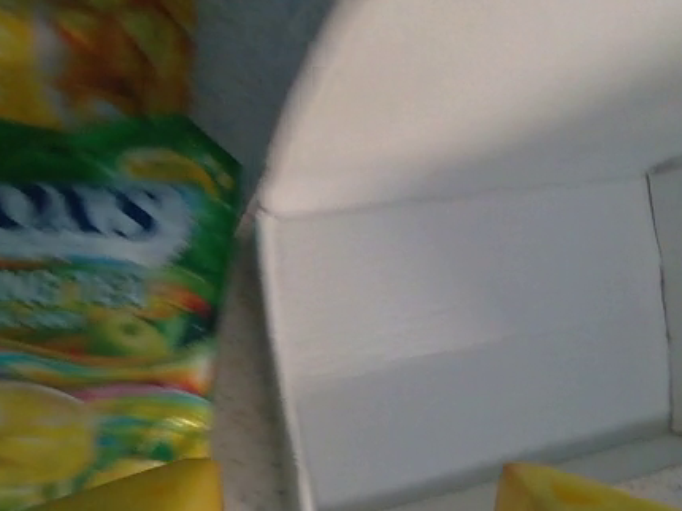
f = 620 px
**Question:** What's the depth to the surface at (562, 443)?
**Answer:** 28.1cm.

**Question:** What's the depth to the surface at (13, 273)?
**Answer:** 20.3cm.

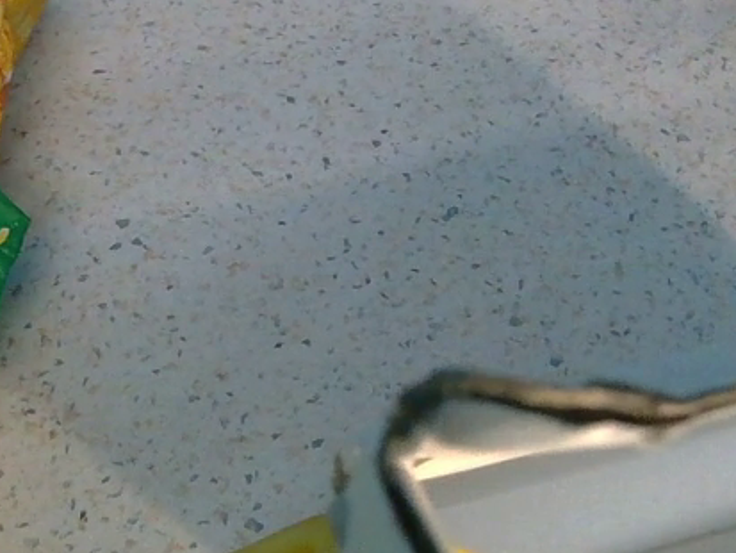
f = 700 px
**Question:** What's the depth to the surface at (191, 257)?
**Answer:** 21.9cm.

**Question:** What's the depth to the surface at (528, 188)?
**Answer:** 24.9cm.

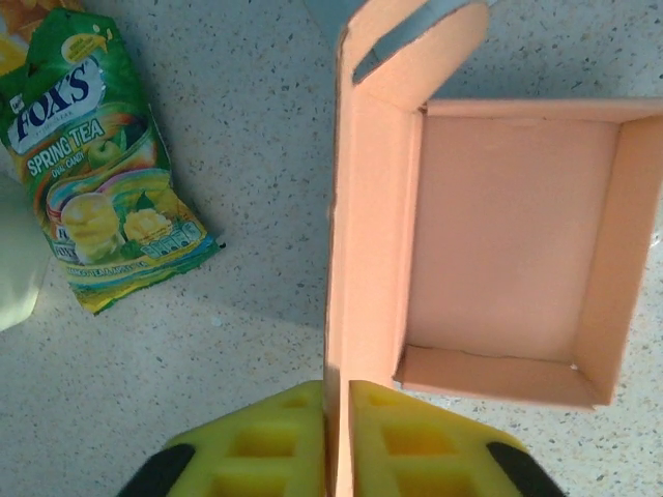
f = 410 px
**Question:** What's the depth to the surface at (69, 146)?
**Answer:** 24.7cm.

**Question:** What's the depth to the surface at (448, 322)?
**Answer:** 24.8cm.

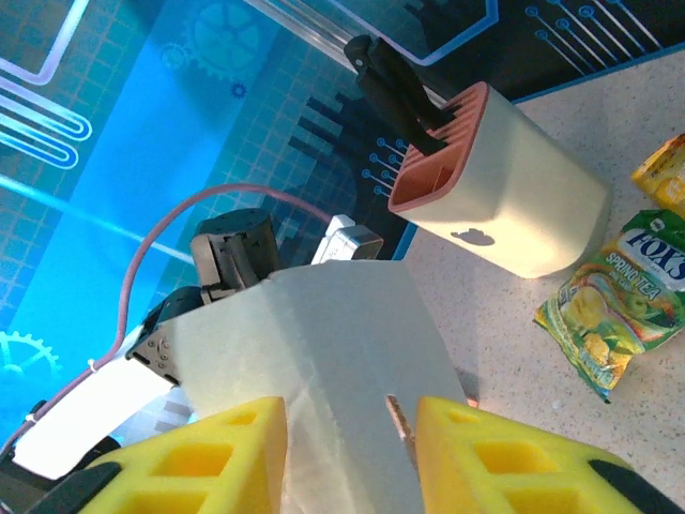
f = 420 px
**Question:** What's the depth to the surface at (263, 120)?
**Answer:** 79.8cm.

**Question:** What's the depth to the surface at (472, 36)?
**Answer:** 64.7cm.

